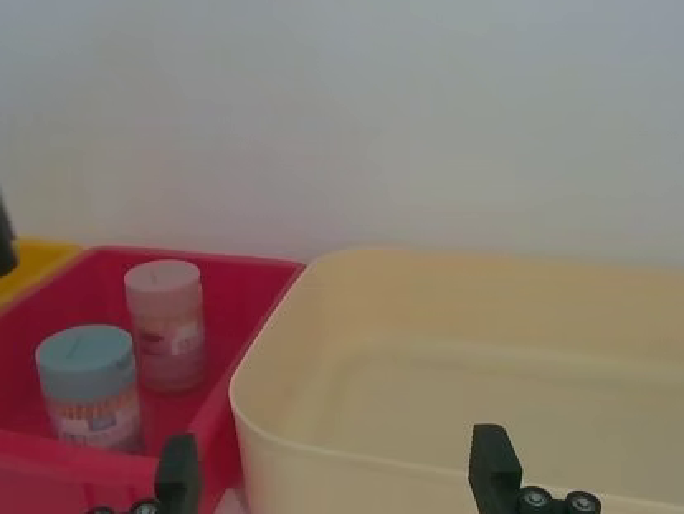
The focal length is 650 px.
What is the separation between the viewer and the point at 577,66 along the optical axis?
41.5 cm

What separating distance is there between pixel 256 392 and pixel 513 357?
19.5cm

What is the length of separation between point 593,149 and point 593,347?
0.13m

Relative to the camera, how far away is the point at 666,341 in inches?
16.87

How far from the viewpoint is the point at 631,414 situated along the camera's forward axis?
40.0 centimetres

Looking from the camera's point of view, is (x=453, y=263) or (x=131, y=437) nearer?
(x=131, y=437)

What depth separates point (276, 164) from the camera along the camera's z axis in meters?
0.49

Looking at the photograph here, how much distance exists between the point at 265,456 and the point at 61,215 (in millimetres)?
367

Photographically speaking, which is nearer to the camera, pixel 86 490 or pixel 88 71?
pixel 86 490

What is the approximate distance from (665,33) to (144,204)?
15.15 inches

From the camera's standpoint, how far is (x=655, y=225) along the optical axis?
1.433 ft

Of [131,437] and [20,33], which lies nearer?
[131,437]

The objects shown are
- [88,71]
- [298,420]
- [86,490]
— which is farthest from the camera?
[88,71]

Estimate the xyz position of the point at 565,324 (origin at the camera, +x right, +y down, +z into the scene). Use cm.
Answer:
(14.8, 4.6, 44.1)

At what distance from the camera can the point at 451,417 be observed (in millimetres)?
397

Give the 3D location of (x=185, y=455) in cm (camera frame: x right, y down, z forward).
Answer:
(-3.8, 4.8, 15.2)

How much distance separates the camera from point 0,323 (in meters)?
0.38

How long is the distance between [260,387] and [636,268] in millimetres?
251

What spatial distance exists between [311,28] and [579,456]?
0.32 metres

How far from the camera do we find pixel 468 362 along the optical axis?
447 millimetres

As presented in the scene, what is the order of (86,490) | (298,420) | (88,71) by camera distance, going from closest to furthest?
(86,490)
(298,420)
(88,71)

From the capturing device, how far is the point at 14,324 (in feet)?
1.27

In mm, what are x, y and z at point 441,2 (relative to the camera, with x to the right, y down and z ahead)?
(62, -158, 423)
